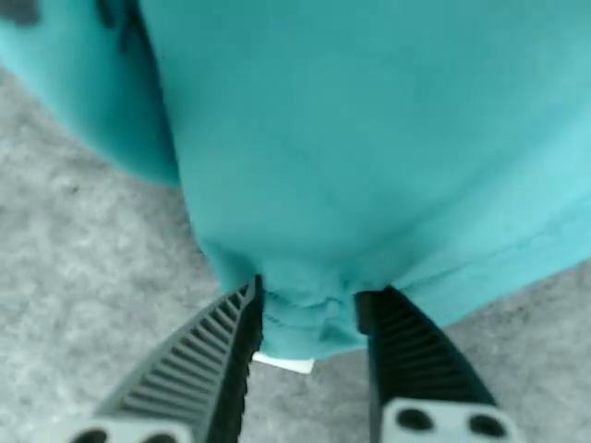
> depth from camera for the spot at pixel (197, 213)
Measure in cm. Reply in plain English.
In this image, the depth of the spot at pixel (197, 213) is roughly 11.4 cm.
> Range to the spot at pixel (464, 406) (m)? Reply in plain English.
The spot at pixel (464, 406) is at a depth of 0.075 m.
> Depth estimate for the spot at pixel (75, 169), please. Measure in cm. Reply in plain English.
Along the camera's viewing axis, the spot at pixel (75, 169) is 10.8 cm out.
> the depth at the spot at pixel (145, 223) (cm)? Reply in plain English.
Seen from the camera, the spot at pixel (145, 223) lies at a depth of 11.4 cm.
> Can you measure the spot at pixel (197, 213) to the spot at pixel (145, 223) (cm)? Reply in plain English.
The 3D distance between the spot at pixel (197, 213) and the spot at pixel (145, 223) comes to 1.4 cm.
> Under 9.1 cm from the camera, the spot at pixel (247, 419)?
No.
